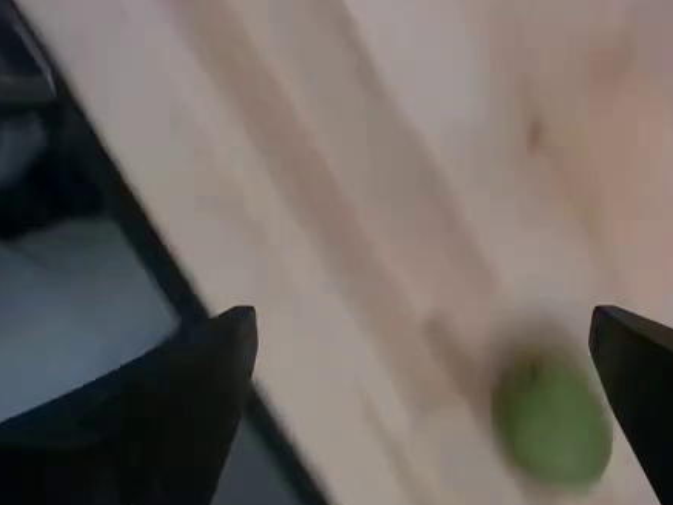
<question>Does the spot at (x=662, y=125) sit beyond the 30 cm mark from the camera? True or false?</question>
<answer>False</answer>
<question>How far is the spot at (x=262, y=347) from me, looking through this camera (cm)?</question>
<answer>27.0 cm</answer>
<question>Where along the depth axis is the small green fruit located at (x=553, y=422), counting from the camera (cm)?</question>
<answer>19.0 cm</answer>
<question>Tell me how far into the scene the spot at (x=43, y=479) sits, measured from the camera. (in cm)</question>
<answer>5.2 cm</answer>
